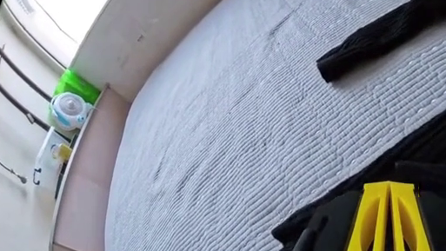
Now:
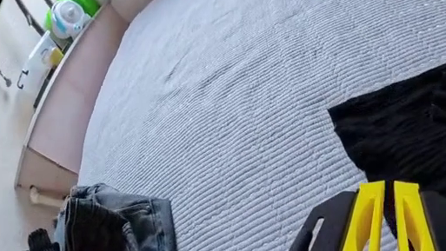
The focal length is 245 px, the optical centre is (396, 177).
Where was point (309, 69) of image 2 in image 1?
[259, 167]
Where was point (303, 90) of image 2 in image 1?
[254, 199]
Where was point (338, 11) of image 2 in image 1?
[288, 78]
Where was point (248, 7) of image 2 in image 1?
[213, 86]
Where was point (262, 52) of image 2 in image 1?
[221, 146]
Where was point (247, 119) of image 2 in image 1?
[212, 235]
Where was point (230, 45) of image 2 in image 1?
[198, 138]
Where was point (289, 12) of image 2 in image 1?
[244, 89]
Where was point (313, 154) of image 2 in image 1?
out of view
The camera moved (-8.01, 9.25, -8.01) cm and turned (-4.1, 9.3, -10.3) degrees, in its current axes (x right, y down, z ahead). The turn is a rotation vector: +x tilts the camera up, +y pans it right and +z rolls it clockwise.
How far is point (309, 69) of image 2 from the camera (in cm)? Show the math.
In image 1: (259, 167)
Lens distortion: too large to triangulate
Depth ≈ 32.6 cm
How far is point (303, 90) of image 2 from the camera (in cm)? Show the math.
In image 1: (254, 199)
Lens distortion: too large to triangulate
Depth ≈ 30.8 cm
